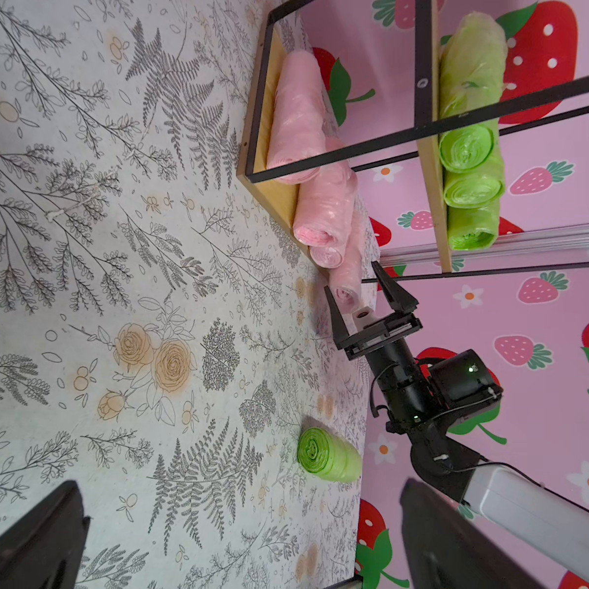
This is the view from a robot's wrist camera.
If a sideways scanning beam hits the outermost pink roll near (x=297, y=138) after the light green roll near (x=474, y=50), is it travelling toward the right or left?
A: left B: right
A
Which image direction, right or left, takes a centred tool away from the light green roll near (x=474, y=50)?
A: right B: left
B
